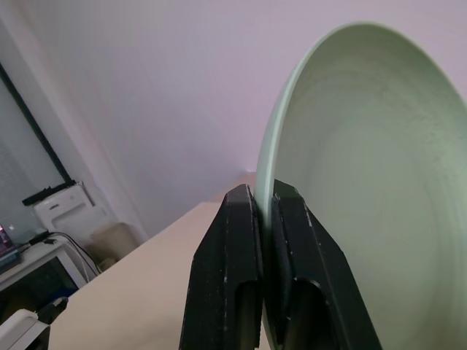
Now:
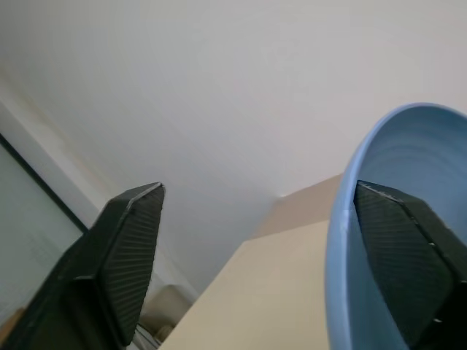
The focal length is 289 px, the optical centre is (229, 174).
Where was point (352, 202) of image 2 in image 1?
on the gripper
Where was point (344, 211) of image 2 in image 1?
moved
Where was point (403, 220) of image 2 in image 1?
on the gripper
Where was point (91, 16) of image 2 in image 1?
out of view
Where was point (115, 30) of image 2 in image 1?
out of view
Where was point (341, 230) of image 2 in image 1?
moved
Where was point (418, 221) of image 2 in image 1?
on the gripper
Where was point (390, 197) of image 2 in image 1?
on the gripper
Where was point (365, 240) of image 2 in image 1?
on the gripper
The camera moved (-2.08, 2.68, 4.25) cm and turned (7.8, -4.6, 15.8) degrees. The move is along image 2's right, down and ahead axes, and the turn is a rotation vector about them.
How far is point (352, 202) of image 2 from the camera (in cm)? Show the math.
Same point in image 1: it moves with the camera, so can't triangulate
Depth by eye ~ 9.4 cm
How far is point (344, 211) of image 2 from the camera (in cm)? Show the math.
Same point in image 1: it moved, so can't triangulate
Depth by eye ~ 9.0 cm
